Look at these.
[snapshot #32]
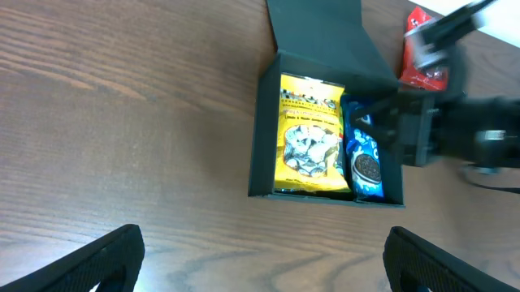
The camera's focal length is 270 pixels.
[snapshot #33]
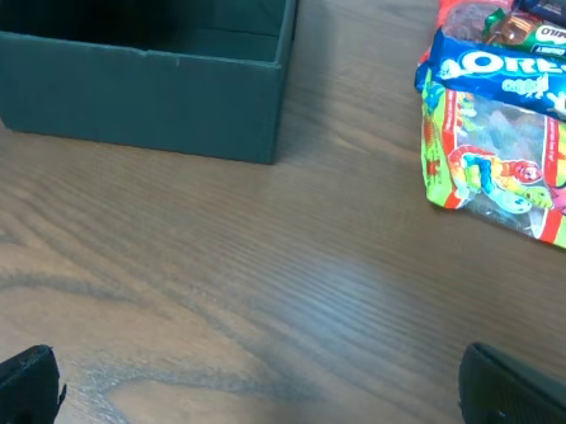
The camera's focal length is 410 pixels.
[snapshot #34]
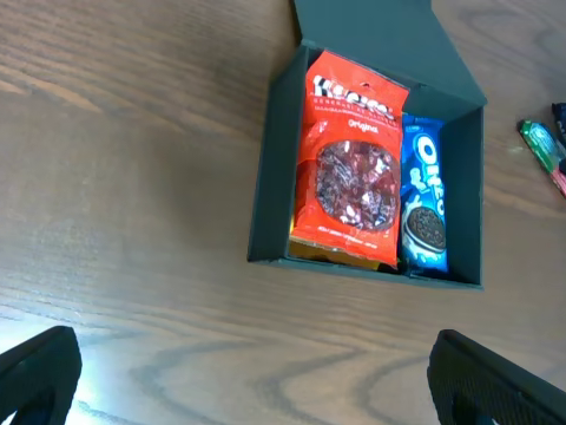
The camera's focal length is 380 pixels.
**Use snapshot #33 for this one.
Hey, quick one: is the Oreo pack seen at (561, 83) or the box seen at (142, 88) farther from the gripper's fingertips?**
the Oreo pack

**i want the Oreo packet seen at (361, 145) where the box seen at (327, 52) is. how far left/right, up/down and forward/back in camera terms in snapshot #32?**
left: 5.5 centimetres; up: 13.4 centimetres; back: 1.7 centimetres

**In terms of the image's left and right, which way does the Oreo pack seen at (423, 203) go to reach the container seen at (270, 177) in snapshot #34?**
left

